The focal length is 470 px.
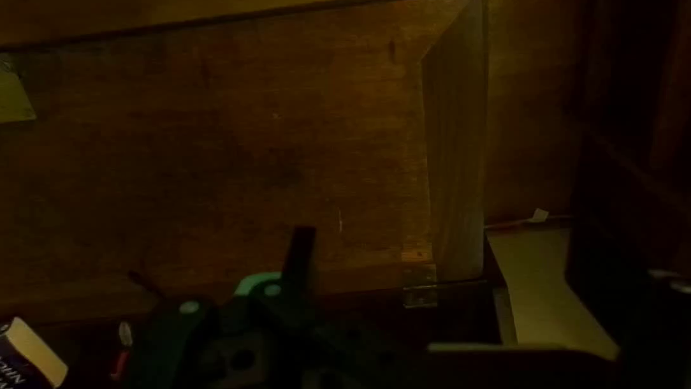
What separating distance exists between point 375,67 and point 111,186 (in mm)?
315

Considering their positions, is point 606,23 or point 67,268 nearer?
point 67,268

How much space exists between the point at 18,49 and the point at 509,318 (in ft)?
1.971

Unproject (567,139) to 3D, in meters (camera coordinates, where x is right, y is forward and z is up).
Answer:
(0.657, 1.361, 0.161)

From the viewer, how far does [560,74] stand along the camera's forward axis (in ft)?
4.127

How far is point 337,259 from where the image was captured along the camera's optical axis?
571 mm

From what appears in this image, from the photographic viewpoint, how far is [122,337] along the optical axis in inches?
24.88

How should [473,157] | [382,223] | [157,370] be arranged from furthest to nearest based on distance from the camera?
1. [382,223]
2. [473,157]
3. [157,370]

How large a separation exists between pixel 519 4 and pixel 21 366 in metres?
1.234

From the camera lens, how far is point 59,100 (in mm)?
476

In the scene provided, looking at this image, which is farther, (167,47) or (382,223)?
(382,223)

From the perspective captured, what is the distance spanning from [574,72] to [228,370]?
1.365 m

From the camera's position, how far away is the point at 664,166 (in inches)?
40.01

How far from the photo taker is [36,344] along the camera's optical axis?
2.035 feet

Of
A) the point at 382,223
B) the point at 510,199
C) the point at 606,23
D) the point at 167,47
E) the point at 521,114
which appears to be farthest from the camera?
the point at 510,199

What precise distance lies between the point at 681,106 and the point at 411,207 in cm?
76.9

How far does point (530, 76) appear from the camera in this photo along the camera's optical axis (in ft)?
4.125

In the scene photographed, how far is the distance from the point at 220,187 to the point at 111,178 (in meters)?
0.117

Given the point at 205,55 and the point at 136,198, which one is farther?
the point at 136,198

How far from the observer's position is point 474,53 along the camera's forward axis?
17.56 inches

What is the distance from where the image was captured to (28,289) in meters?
0.596

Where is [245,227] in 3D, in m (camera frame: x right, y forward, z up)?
(-0.115, 0.548, -0.038)

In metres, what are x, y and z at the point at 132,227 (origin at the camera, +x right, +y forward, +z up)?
(-0.246, 0.549, -0.038)
